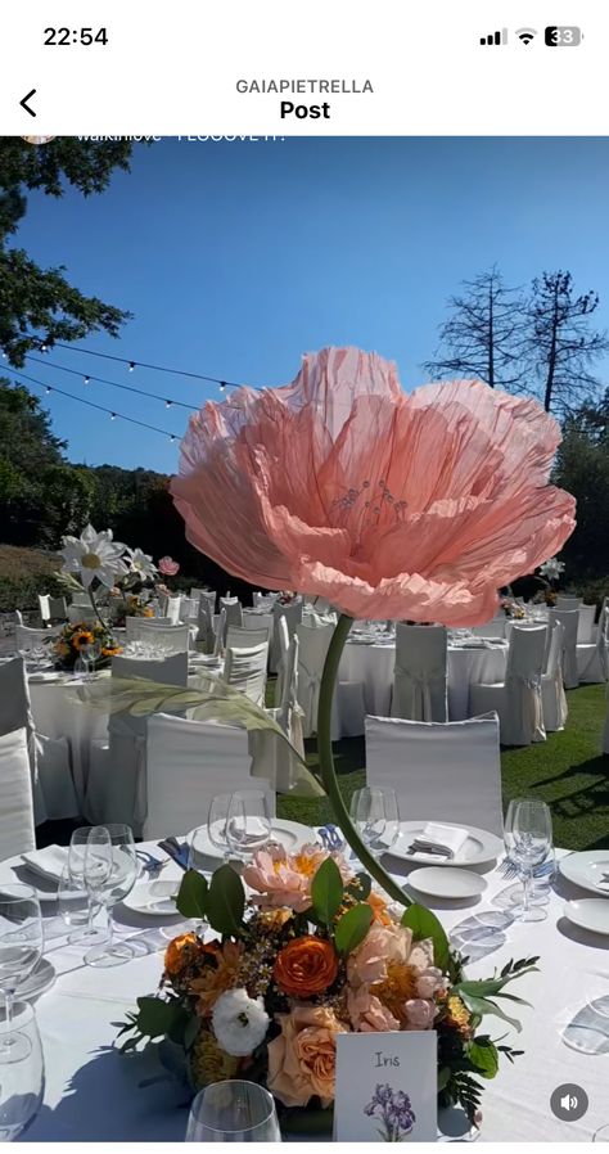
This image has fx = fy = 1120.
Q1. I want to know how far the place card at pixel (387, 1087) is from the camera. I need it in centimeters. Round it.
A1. 117 cm, roughly.

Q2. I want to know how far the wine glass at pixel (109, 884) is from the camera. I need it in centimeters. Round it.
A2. 178 cm, roughly.

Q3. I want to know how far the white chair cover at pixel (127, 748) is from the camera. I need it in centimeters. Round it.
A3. 420 cm, roughly.

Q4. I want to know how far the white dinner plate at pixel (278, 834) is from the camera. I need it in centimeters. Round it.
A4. 228 cm, roughly.

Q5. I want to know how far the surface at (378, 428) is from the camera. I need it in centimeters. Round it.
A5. 100 cm, roughly.

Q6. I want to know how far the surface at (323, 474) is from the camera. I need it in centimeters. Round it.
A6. 100 cm, roughly.

